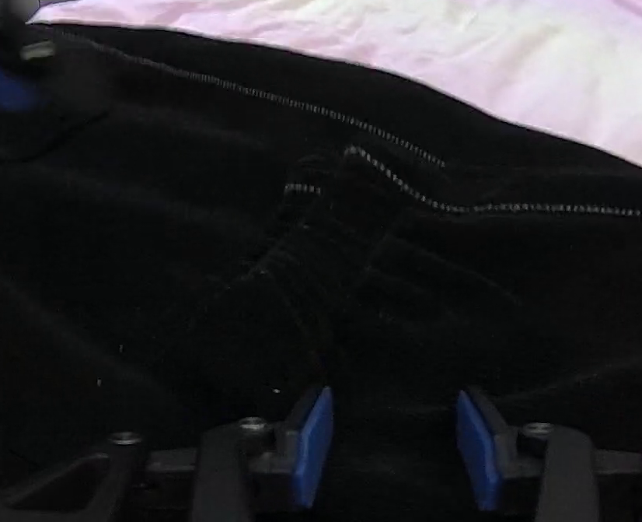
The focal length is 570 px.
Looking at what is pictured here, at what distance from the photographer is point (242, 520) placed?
6.7 cm

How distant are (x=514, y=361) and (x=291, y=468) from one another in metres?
0.084

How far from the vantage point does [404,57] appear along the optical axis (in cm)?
42.0

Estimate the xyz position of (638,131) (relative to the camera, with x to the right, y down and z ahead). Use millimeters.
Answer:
(198, -83, 314)

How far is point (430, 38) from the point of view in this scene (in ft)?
1.493

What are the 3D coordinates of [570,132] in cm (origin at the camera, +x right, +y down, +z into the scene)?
(15.0, -7.8, 31.8)

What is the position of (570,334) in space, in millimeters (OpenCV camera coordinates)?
(70, 21, 151)

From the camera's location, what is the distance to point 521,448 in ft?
0.304

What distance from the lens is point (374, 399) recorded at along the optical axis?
148 mm

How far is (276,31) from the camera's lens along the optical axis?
1.631 feet

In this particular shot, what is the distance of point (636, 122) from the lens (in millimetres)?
323

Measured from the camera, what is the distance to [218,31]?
50.6cm

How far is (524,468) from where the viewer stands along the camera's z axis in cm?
8.6
